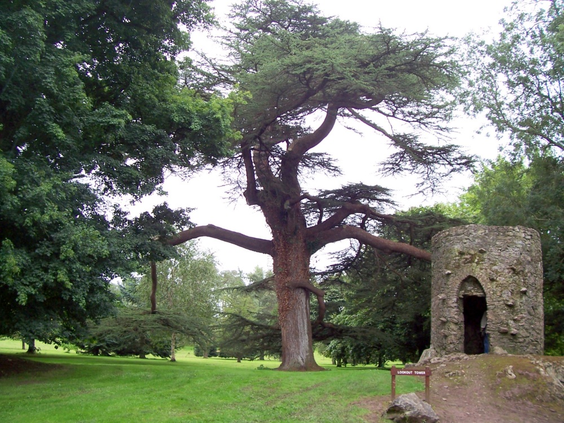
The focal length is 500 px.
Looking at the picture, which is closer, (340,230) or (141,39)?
(141,39)

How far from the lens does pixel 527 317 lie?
12.6 m

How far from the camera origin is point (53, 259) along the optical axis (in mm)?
9836

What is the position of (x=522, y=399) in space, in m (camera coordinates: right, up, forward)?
(5.10, -3.98, 10.65)

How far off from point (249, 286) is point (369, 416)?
453 inches

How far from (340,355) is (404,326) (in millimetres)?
7411

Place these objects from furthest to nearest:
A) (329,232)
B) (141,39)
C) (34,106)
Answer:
(329,232)
(141,39)
(34,106)

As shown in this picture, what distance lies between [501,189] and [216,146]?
12.6 metres

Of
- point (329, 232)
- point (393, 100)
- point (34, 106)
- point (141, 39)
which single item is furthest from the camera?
point (329, 232)

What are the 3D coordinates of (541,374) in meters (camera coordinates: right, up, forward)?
(5.74, -3.61, 11.11)

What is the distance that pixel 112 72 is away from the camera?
1252cm

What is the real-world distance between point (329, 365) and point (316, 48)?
2301 centimetres

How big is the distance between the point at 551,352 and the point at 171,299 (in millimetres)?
19258

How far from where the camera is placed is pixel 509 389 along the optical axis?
10.8 meters

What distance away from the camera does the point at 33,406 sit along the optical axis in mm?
9227

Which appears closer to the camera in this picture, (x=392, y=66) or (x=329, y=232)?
(x=392, y=66)

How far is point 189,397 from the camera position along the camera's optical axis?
33.6 ft

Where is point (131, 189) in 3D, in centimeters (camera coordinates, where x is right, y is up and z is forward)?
(-352, 51, 1177)

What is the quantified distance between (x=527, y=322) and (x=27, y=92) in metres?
12.8

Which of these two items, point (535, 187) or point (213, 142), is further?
point (535, 187)

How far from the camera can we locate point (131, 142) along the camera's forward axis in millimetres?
12023

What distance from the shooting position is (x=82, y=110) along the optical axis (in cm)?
1102

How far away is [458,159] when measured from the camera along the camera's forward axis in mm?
16625
